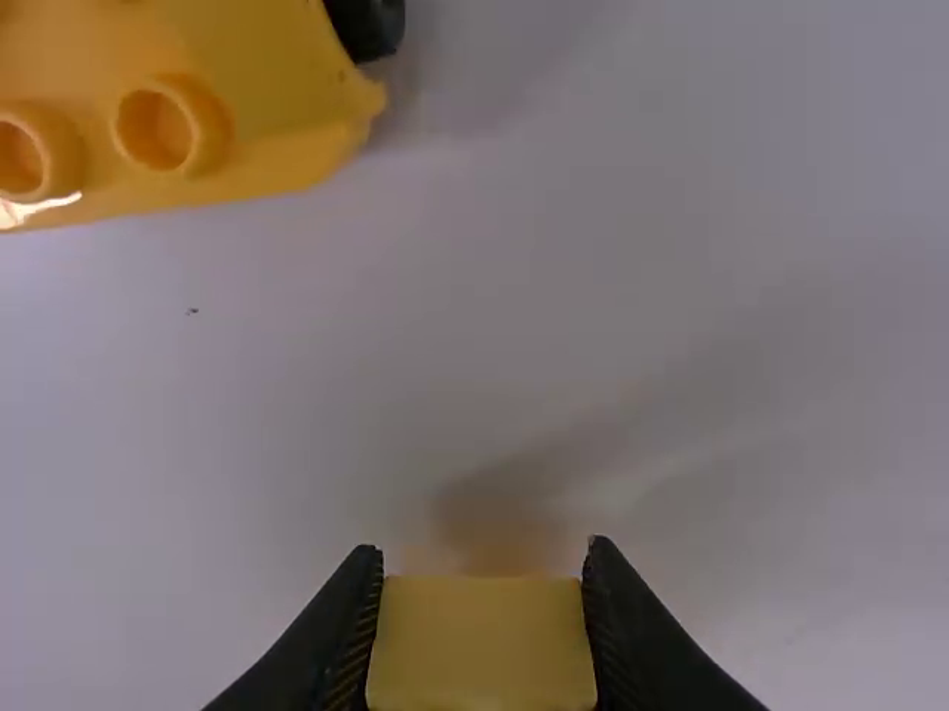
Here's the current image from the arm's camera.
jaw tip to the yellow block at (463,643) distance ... 0.5in
